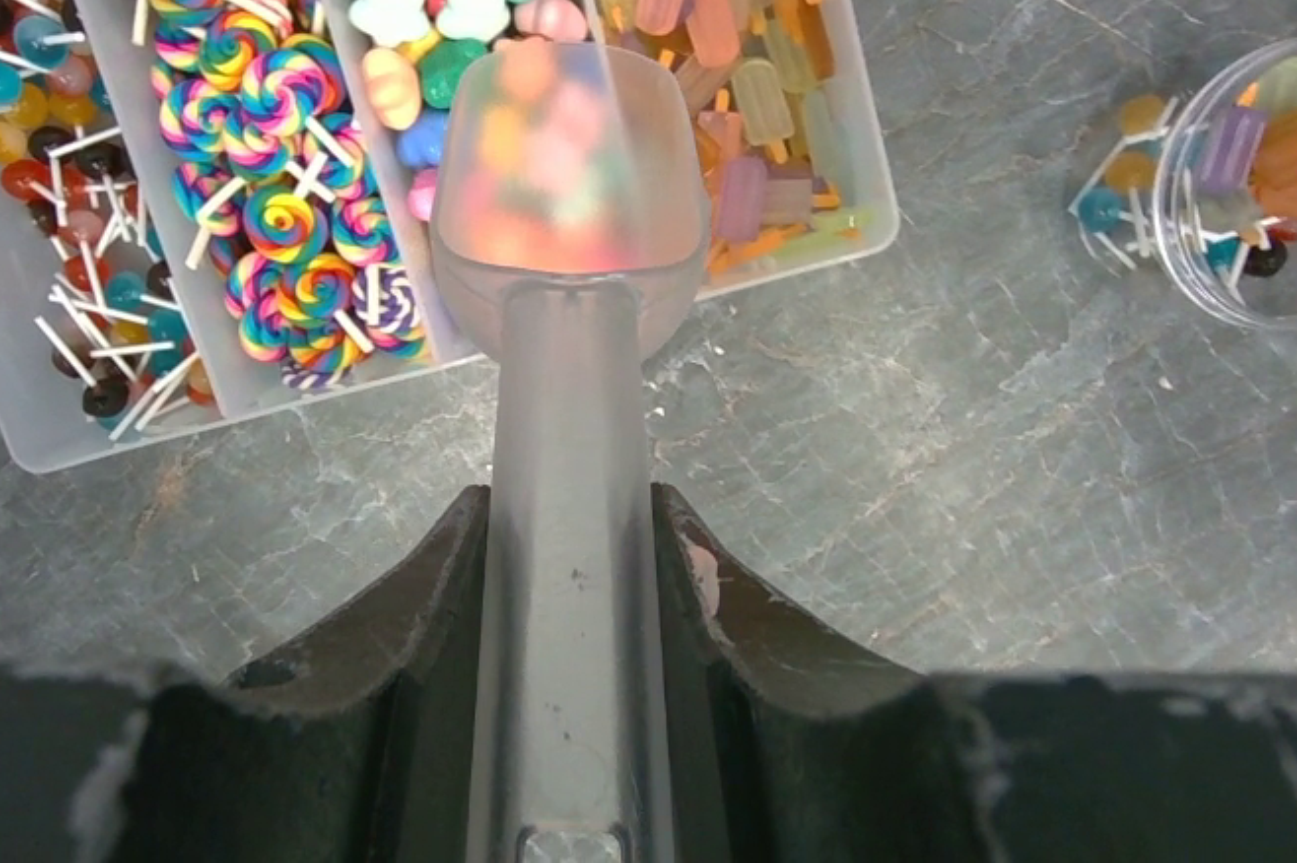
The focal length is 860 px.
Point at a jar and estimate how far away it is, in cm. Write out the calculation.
Position in the image: (1262, 213)
Opposite edges: (1237, 62), (1237, 324)
Size in pixels = 324 - 62 = 262 px
Real size ~ 8.0 cm
Depth = focal length * real size / size in pixels = 860 * 8.0 / 262 = 26.3 cm
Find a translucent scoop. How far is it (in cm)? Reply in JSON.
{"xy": [572, 211], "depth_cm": 14.3}
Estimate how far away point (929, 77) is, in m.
0.292
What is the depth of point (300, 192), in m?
0.271
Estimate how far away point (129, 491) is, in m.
0.335
